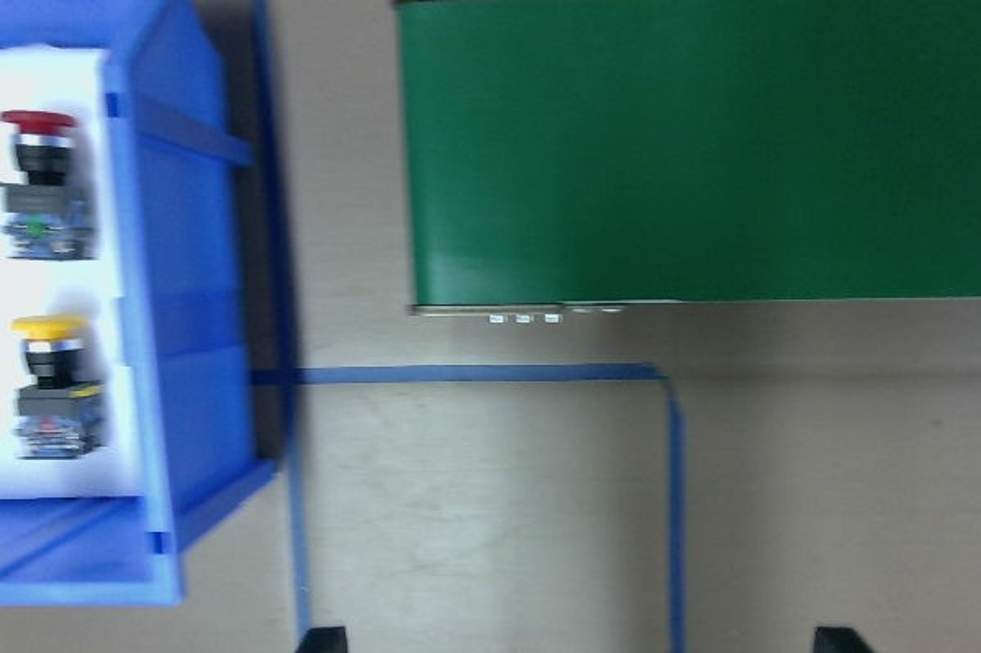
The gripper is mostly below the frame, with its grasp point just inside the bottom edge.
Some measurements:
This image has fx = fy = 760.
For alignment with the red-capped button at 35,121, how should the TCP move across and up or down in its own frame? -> left 27.1 cm, then up 15.9 cm
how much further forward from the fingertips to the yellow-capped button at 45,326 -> 25.6 cm
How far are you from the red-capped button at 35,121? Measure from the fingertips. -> 40.3 cm
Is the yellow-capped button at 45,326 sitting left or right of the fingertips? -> left
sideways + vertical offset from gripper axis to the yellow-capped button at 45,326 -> left 27.6 cm, then up 5.2 cm
